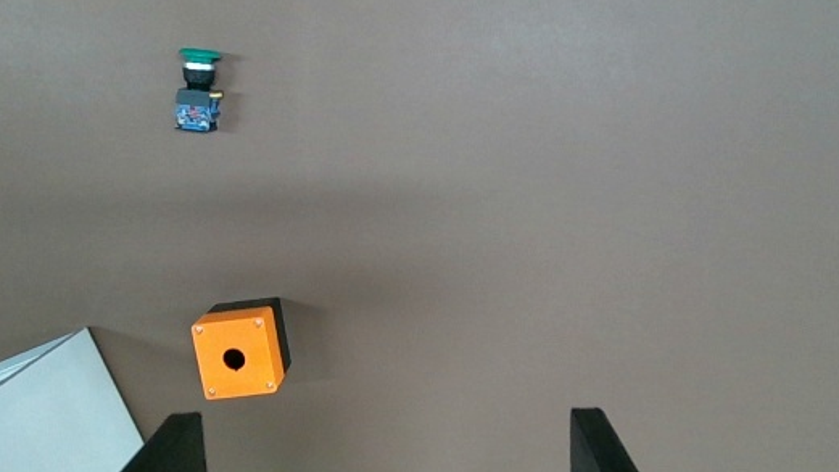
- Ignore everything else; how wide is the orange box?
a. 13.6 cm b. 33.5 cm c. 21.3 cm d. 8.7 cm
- d
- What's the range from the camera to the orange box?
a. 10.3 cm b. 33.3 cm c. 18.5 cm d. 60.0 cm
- d
